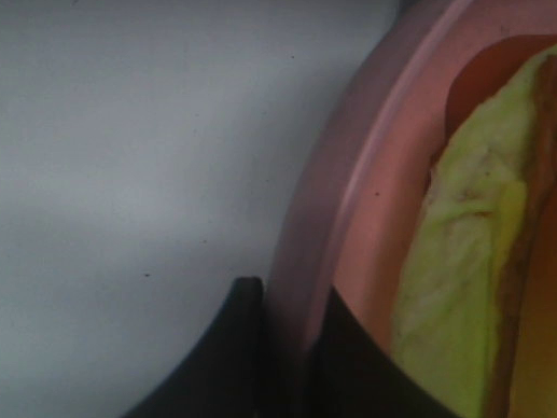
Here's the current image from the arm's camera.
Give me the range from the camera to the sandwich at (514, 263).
About 124 millimetres

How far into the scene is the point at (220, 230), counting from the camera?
About 230 millimetres

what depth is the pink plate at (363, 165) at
About 88 millimetres

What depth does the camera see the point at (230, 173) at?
About 228 millimetres

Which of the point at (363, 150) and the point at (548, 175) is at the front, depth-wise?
The point at (363, 150)

